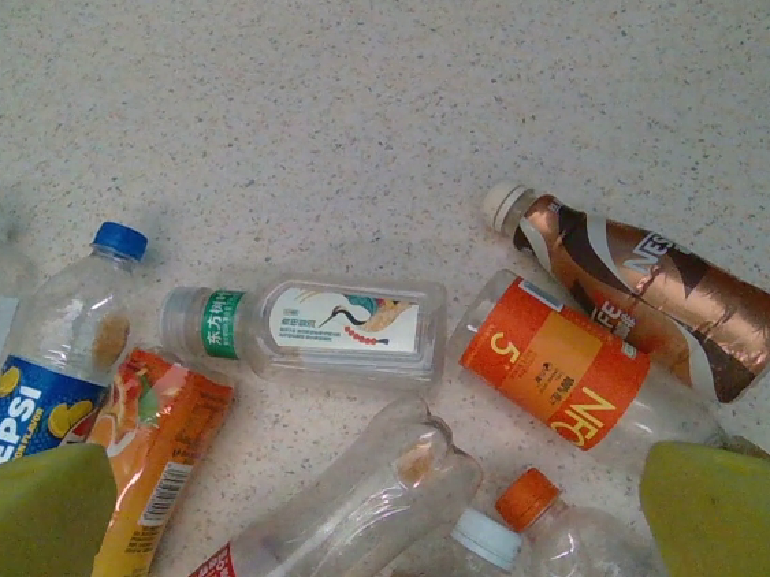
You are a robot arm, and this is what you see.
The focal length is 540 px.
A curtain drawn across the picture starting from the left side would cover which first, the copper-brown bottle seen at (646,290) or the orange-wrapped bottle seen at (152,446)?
the orange-wrapped bottle
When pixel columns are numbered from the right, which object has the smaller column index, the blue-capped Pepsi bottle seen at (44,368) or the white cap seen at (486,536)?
the white cap
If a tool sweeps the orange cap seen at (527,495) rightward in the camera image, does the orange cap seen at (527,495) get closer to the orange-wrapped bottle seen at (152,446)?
no
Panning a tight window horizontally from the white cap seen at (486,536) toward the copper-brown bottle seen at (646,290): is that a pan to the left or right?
right
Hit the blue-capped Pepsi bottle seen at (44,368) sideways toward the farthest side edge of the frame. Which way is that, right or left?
right
